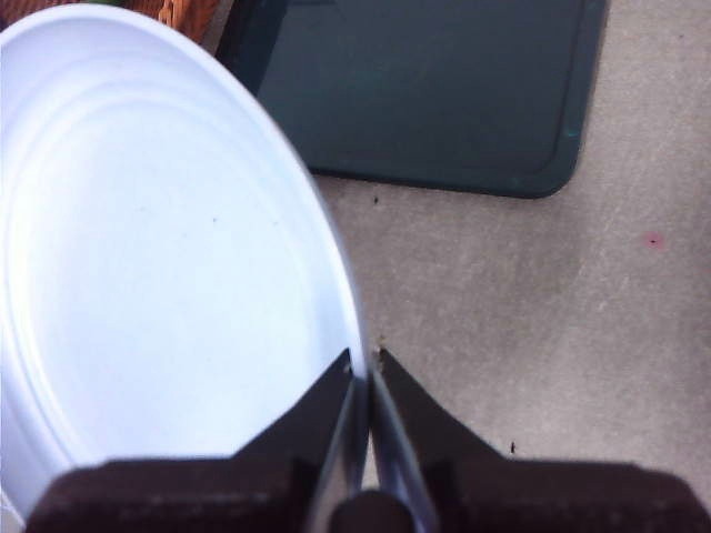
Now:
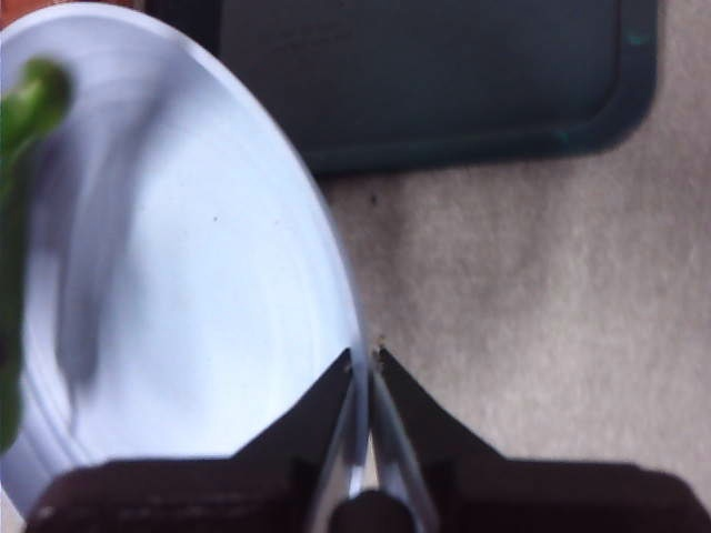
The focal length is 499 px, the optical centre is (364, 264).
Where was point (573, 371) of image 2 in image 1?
[495, 335]
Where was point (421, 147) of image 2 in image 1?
[420, 170]
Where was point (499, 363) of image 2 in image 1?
[445, 325]
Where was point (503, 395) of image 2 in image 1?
[444, 348]
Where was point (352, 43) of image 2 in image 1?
[384, 93]
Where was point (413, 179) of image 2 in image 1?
[409, 191]
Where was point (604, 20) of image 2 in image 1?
[552, 119]
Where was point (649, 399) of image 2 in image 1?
[540, 358]
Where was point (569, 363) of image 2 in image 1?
[493, 330]
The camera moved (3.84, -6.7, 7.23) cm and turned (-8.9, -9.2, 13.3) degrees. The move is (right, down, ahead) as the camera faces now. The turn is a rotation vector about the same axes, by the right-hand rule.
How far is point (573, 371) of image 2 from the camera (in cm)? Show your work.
In image 1: (495, 335)
Lens distortion: small
With the camera's turn undone = (495, 335) rotated by (8.9, 9.2, -13.3) degrees = (588, 216)
Disparity in y = 216 - 371 = -155 px
Pixels from centre = 216 - 264 = -48 px
Depth = (focal length · move down - pixels from centre · move ahead) / disparity = (499 · (-6.7) - (-48) · 7.23) / (-155) = (-3343.3 - (-347.04)) / (-155) = -2996.26 / (-155) = 19.3 cm
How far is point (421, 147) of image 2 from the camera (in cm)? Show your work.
In image 1: (420, 170)
Lens distortion: small
With the camera's turn undone = (420, 170) rotated by (8.9, 9.2, -13.3) degrees = (473, 62)
Disparity in y = 62 - 147 = -85 px
Pixels from centre = 62 - 264 = -202 px
Depth = (focal length · move down - pixels from centre · move ahead) / disparity = (499 · (-6.7) - (-202) · 7.23) / (-85) = (-3343.3 - (-1460.46)) / (-85) = -1882.84 / (-85) = 22.2 cm
